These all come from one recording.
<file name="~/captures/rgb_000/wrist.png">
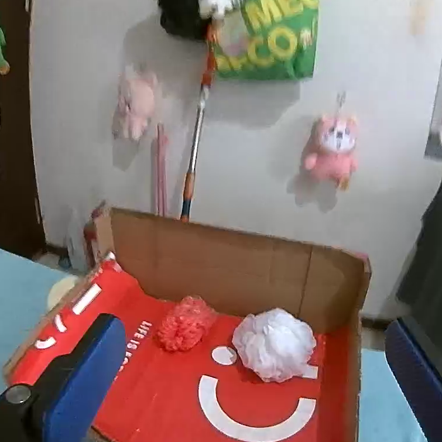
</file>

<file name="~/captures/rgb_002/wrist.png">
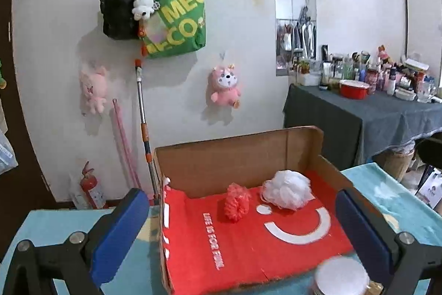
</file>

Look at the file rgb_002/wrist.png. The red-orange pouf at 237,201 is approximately 51 mm in width.
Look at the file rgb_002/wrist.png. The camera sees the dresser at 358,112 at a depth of 895 mm.
